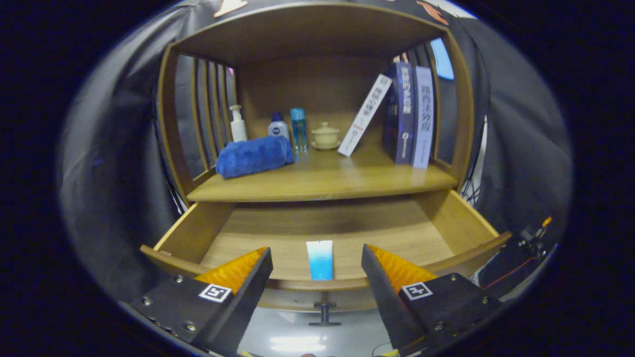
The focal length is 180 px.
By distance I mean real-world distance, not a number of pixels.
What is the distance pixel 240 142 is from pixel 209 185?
0.162 meters

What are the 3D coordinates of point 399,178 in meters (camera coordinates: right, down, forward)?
(0.148, 0.000, 0.298)

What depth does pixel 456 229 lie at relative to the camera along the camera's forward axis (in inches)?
9.24

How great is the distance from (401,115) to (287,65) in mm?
413

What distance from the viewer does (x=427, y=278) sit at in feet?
0.236

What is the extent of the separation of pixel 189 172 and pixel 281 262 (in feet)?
0.880

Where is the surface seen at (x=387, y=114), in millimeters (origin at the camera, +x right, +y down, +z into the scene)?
(194, -207, 436)

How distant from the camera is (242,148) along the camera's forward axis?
0.356m

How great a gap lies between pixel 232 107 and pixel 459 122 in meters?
0.558

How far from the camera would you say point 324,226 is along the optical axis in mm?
357

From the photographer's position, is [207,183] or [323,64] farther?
[323,64]

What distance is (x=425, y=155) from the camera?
1.038ft

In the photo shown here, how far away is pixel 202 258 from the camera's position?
0.851ft

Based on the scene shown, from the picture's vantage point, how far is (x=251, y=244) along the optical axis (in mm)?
313

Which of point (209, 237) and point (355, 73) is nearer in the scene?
point (209, 237)

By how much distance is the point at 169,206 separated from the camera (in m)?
0.525

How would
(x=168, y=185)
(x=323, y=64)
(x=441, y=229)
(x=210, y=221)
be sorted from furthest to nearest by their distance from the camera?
(x=168, y=185), (x=323, y=64), (x=210, y=221), (x=441, y=229)

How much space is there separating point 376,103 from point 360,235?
33.1cm

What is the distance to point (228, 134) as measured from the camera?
46.1cm

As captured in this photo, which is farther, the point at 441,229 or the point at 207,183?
the point at 207,183

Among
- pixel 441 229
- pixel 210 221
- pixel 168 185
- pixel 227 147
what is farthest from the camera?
pixel 168 185

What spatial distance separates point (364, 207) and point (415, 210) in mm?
128

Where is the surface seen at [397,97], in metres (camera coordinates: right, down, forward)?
(0.167, -0.197, 0.304)
